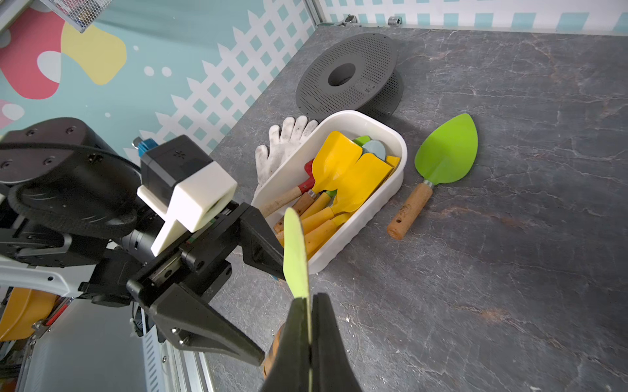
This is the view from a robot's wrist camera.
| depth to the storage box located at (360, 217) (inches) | 11 |
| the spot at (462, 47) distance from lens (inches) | 16 |
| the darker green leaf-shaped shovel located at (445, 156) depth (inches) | 12 |
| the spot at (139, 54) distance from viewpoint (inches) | 20 |
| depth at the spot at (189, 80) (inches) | 24 |
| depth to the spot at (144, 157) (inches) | 5 |
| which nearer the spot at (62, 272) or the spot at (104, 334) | spot at (62, 272) |
